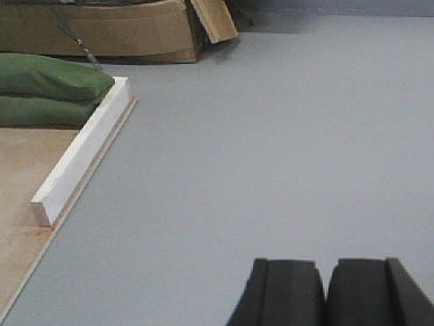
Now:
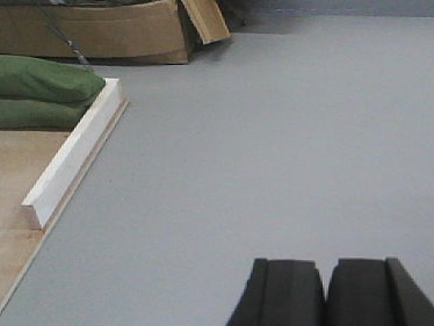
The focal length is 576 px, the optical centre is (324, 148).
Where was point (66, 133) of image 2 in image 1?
[75, 131]
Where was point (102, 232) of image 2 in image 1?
[111, 230]
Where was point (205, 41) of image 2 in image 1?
[214, 40]
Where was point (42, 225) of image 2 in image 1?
[51, 222]
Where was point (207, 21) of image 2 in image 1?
[215, 20]
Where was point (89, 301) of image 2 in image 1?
[98, 298]
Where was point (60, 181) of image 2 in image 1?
[69, 179]
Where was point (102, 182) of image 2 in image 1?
[111, 180]
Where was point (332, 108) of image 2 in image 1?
[339, 108]
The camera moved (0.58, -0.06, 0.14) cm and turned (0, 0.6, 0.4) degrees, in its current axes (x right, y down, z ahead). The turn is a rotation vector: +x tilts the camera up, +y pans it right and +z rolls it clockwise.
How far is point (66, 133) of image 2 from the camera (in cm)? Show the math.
In image 1: (75, 131)
Lens distortion: small
Corrected for the turn = (75, 131) rotated by (0, -0.6, -0.4) degrees = (68, 133)
Parallax in x = 68 − 66 = 2 px, too small to triangulate
Estimated depth ≈ 178.3 cm
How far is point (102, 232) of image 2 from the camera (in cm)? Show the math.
In image 1: (111, 230)
Lens distortion: small
Corrected for the turn = (111, 230) rotated by (0, -0.6, -0.4) degrees = (105, 232)
Parallax in x = 105 − 102 = 3 px, too small to triangulate
Estimated depth ≈ 144.3 cm
